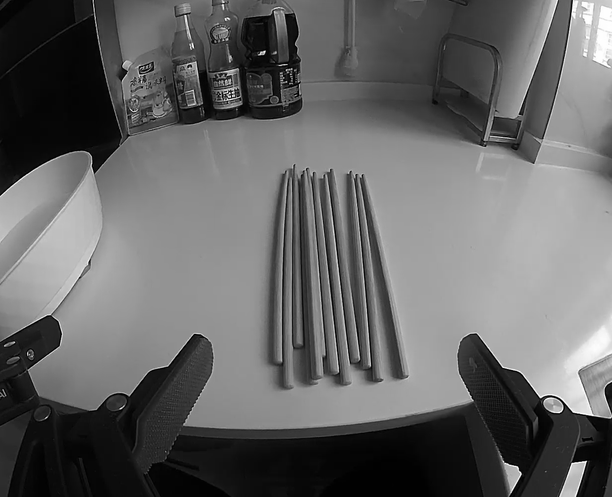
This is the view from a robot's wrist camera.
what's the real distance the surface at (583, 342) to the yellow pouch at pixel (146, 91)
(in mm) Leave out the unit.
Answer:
783
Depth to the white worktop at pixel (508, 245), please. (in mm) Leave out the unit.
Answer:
255
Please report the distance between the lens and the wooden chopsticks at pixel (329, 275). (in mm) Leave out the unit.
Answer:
239
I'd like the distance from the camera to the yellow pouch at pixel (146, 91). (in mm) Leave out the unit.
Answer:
515
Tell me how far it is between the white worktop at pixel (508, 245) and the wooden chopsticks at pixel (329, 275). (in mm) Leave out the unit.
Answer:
183
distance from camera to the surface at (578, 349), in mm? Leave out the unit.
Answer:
163
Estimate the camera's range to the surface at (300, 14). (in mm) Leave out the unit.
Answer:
459
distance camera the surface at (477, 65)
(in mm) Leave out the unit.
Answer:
379
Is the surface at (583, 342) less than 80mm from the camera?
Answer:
No.
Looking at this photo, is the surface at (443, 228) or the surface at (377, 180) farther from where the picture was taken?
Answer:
surface at (377, 180)
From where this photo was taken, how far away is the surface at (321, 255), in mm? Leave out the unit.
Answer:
254
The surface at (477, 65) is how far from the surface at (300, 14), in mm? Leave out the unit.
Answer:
337
